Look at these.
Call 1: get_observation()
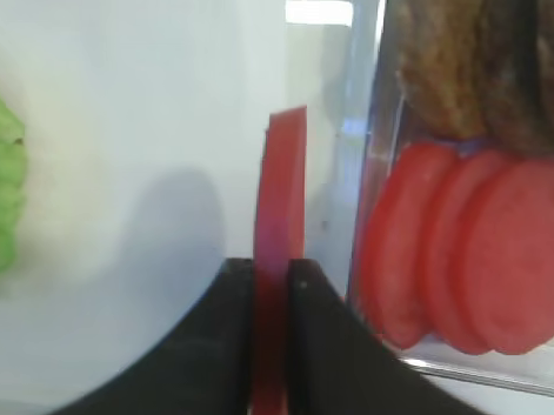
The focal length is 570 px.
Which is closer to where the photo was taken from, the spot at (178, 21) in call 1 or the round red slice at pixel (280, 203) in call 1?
round red slice at pixel (280, 203) in call 1
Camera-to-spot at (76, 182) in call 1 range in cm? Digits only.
25.7
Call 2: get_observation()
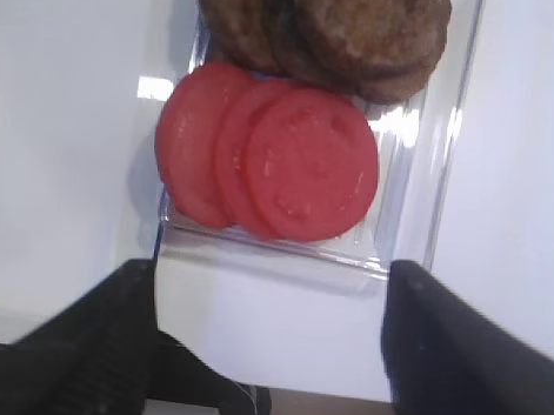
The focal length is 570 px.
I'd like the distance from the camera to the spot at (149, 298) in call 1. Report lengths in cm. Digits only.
26.6
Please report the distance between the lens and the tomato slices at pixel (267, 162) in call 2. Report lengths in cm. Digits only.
27.5
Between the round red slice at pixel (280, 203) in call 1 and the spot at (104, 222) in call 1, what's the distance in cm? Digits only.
16.4
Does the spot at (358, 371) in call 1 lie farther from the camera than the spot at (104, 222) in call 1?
No.
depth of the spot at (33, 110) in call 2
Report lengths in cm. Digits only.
31.5
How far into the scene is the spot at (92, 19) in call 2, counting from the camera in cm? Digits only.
31.9
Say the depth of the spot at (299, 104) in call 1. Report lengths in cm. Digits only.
25.4
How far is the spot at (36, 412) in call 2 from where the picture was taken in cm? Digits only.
7.3
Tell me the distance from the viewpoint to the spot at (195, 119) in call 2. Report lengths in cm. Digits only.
26.0
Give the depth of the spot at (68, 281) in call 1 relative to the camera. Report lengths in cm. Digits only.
26.4
